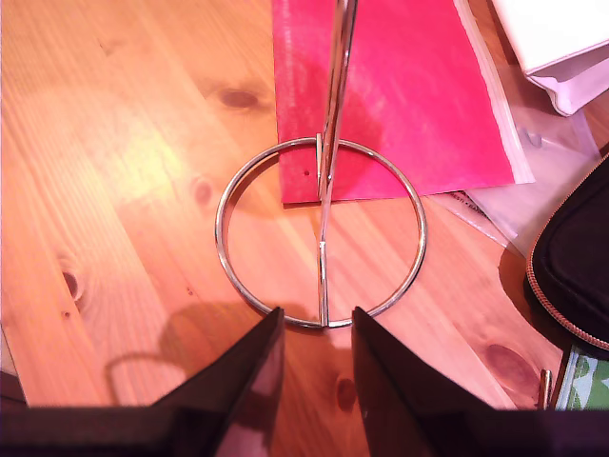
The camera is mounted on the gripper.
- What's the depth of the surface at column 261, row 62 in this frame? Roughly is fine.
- 34 centimetres
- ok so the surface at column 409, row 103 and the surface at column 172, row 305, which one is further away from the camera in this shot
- the surface at column 409, row 103
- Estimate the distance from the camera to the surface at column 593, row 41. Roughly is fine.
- 26 centimetres
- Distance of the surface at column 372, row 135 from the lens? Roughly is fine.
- 31 centimetres
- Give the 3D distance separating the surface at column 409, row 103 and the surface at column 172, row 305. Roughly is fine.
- 22 centimetres
